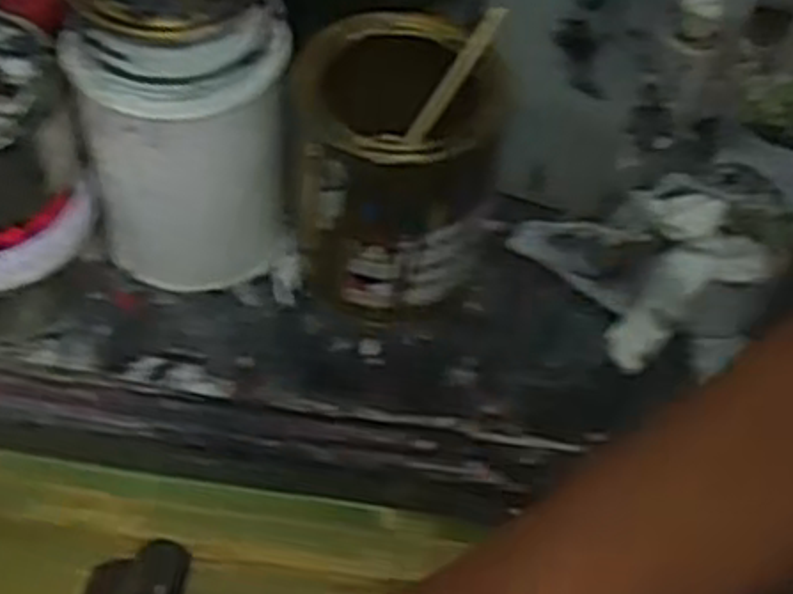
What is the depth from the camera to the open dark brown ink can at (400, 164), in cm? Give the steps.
Edge pixels: (398, 11), (398, 317)
True size across the line of sight ≈ 16.8 cm
Size in the image = 317 - 11 = 306 px
Focal length ≈ 1150 px
Depth = focal length · true size / size in the image = 1150 · 16.8 / 306 = 63.1 cm
